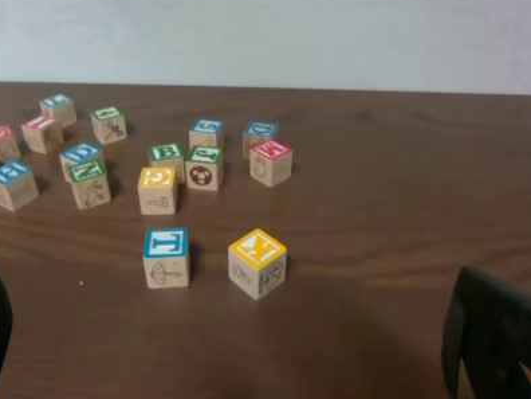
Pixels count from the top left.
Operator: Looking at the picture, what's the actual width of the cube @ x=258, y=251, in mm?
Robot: 44 millimeters.
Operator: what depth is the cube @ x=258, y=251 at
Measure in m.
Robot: 0.300 meters.
